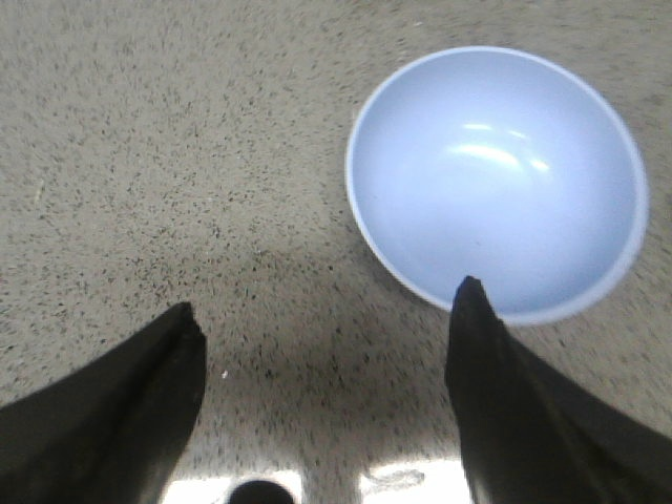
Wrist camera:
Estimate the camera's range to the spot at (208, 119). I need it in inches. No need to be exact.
Close to 12 in.
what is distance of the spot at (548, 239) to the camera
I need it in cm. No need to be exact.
Estimated at 27 cm.
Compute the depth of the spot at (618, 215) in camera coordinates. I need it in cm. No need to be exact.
It's 24 cm away.
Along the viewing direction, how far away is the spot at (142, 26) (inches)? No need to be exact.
That's 13 in.
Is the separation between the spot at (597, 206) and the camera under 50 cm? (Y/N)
Y.
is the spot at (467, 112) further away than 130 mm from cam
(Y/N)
Y.
